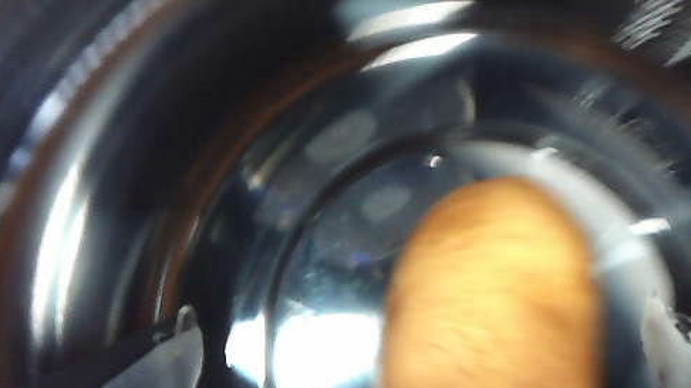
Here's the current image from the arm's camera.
Question: Imagine arms parked at each side of the frame. Which arm, left or right, would need to stretch more to reach the steamer?
Answer: Right

Question: To line the potato up vertically with the steamer in the picture, must the potato slide to the right?
Answer: No

Question: If this photo were flipped upside down, would the steamer appear above the potato?
Answer: No

Question: Which side of the photo, top or bottom, should a crop start from so that the steamer disappears before the potato?
Answer: Top

